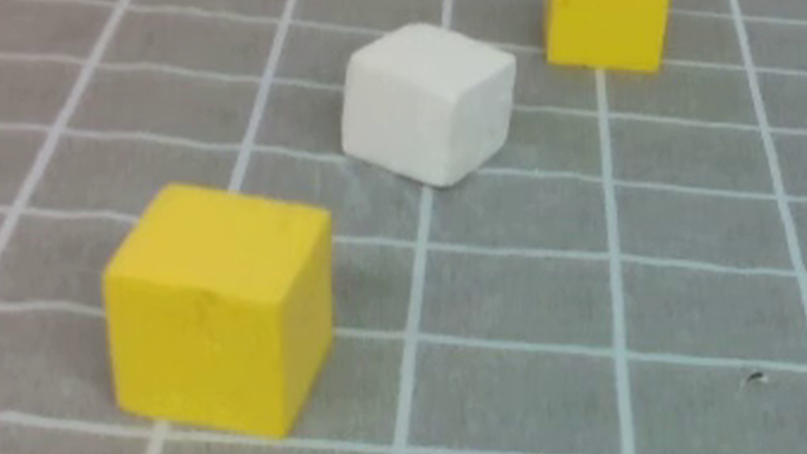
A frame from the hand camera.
Sweeping across the image from its right edge, which of the yellow cube at 219,284 or the white block at 426,92 would the gripper draw level with first?
the white block

Cutting the photo along a vertical line between the white block at 426,92 and the yellow cube at 219,284, which half, right or left, would the white block at 426,92 end up in?
right

